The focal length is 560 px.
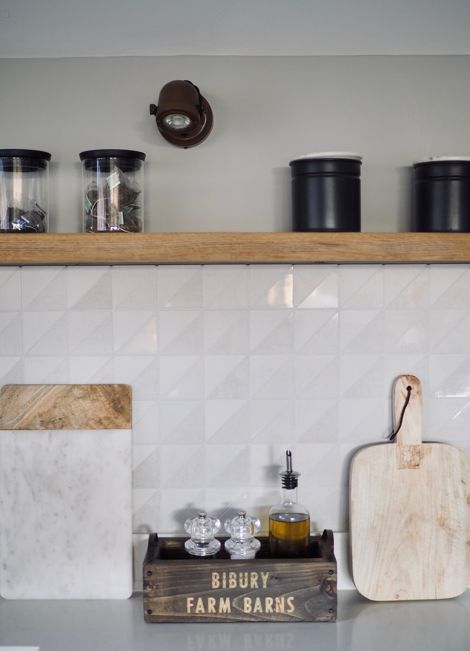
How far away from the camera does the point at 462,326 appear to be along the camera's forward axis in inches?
52.1

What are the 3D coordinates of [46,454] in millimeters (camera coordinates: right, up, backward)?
(-440, -300, -1309)

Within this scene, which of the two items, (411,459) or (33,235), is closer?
(33,235)

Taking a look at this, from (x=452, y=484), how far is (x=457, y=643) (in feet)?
1.07

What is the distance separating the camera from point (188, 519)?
1.29m

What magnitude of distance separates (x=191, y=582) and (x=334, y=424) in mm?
476

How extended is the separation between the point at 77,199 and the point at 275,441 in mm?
736

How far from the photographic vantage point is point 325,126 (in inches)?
51.0

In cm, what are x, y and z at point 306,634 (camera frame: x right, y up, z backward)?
(14, -62, -112)

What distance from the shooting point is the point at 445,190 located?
116cm

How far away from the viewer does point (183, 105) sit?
115 cm

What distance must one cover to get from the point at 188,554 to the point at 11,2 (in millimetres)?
1218

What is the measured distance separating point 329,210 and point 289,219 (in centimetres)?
18

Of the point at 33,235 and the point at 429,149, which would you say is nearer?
the point at 33,235

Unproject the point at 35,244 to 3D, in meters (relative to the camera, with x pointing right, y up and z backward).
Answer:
(-0.37, 0.15, -1.05)

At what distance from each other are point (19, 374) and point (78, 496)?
0.32 m

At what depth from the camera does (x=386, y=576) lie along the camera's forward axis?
1.28 m

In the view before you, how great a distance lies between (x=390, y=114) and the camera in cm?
130

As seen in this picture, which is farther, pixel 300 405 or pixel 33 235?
pixel 300 405

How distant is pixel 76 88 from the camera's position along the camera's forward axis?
50.8 inches

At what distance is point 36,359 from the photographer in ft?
4.33
